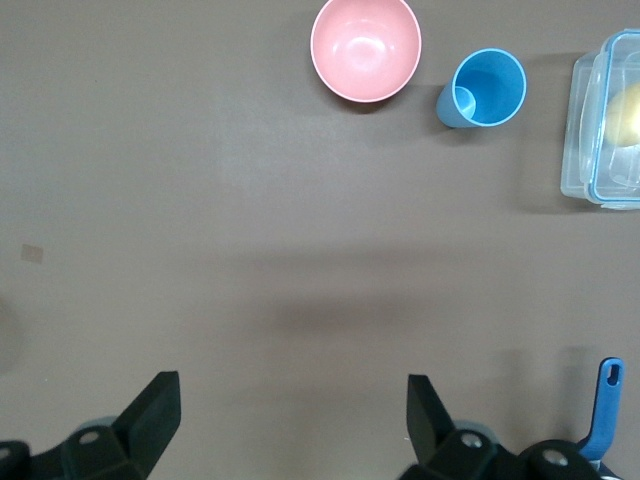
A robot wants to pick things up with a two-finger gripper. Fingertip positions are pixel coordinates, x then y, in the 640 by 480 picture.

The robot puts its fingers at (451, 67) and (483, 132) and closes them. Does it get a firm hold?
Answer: Yes

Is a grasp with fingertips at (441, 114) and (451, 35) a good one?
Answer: No

